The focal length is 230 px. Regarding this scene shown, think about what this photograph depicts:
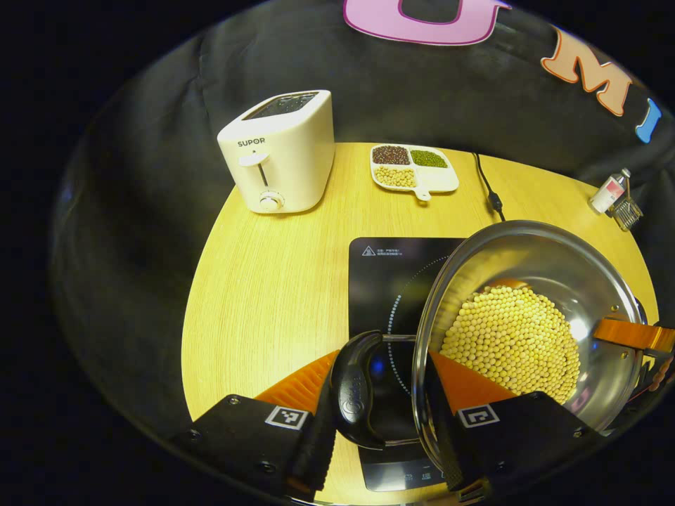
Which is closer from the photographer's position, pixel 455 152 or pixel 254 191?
pixel 254 191

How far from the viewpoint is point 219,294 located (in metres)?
0.259

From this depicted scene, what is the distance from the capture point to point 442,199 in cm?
32.4

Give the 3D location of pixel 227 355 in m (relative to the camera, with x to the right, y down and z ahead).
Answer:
(-0.135, 0.130, 0.214)

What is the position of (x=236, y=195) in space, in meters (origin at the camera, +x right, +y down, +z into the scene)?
(-0.185, -0.116, 0.363)

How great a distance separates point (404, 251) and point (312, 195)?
6.38 inches

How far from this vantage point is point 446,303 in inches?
6.06

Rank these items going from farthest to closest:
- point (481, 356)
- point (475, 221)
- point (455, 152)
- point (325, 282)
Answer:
point (455, 152) → point (475, 221) → point (325, 282) → point (481, 356)

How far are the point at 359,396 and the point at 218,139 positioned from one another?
303mm

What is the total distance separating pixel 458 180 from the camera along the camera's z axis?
333 mm

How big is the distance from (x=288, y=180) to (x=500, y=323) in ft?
0.951

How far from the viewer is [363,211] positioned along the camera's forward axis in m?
0.319

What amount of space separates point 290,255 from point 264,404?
0.747 feet

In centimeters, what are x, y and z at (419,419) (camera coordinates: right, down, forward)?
(3.5, 9.6, 7.8)

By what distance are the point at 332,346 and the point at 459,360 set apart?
0.418 ft

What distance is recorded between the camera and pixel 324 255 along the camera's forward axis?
28.0 centimetres

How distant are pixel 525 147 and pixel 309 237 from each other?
21.22 inches

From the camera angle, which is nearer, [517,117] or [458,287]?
[458,287]

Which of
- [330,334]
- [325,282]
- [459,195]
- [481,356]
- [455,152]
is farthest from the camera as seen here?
[455,152]

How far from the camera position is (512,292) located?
0.161m

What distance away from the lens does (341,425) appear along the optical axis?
7.3cm

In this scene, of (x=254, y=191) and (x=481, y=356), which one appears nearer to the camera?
(x=481, y=356)

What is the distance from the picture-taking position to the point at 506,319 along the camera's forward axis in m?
0.148
